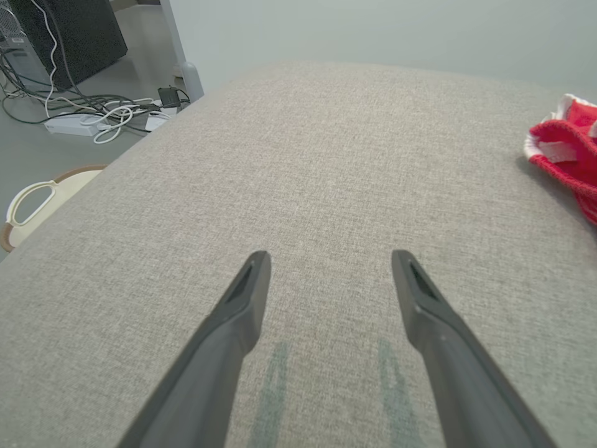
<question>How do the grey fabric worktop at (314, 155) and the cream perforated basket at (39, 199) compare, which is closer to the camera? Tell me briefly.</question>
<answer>The grey fabric worktop is closer to the camera.</answer>
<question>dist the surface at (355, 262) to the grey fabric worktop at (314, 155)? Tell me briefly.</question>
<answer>100 millimeters</answer>
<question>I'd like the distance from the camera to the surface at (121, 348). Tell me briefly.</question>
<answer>It's 152 millimeters away.</answer>
